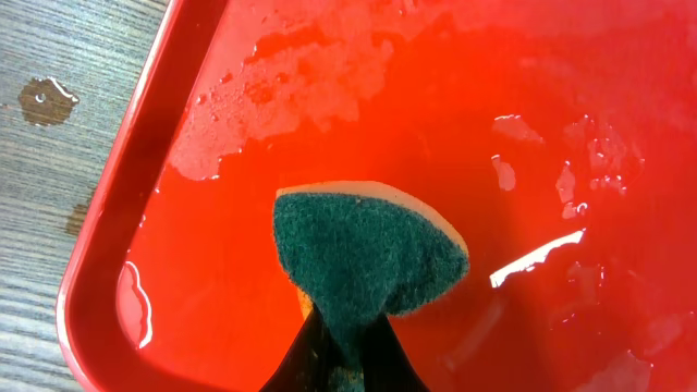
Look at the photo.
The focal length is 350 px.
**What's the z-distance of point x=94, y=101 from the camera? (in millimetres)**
approx. 139 millimetres

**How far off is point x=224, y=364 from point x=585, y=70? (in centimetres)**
approx. 22.1 centimetres

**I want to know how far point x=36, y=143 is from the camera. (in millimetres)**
approx. 137 millimetres

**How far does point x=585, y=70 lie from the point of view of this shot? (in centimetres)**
approx. 17.2 centimetres

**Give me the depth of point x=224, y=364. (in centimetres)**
approx. 15.7 centimetres

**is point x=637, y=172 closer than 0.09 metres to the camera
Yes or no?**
no

